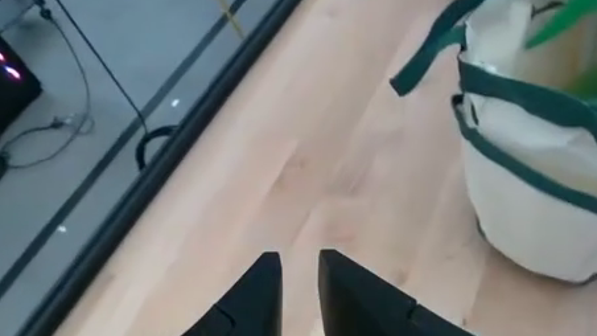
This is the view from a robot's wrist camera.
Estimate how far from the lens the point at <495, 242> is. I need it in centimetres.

30.6 centimetres.

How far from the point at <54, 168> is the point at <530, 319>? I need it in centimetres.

196.3 centimetres.

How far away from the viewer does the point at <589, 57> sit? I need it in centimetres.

31.4 centimetres.

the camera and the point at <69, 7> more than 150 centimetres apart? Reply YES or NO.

YES.

